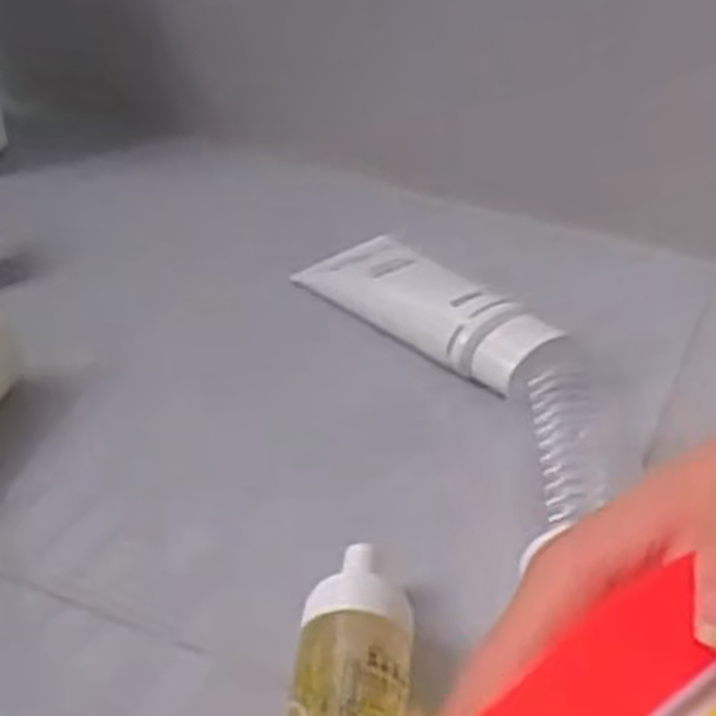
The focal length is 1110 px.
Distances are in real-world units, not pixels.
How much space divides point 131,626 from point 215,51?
44.4cm

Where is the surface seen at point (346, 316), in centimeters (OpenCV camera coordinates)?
(-0.6, -2.4, 66.0)

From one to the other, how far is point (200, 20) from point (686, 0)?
31.5 cm

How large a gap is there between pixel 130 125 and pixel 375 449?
0.396 meters

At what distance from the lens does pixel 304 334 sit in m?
0.655

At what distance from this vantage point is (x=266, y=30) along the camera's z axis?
75.1 centimetres

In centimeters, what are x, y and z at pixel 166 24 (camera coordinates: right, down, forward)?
(-12.8, -22.2, 76.9)

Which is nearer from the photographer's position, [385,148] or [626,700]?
[626,700]

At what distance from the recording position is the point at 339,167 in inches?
32.81

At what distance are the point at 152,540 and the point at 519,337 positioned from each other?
22.1 cm

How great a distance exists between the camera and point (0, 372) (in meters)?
0.583

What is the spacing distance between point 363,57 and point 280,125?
0.096m

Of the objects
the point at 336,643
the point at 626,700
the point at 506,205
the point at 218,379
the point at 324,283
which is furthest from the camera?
the point at 506,205

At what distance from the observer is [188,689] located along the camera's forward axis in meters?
0.455

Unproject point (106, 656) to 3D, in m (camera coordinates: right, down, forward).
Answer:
(-0.107, 0.127, 0.465)

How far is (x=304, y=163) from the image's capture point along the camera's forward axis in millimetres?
832

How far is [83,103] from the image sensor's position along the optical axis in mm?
831

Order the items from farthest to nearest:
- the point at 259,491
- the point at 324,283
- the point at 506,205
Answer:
1. the point at 506,205
2. the point at 324,283
3. the point at 259,491

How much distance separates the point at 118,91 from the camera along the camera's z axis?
818 millimetres

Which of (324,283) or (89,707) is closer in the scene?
(89,707)

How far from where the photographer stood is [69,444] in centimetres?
57.5

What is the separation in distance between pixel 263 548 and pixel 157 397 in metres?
0.129

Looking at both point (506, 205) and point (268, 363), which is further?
point (506, 205)
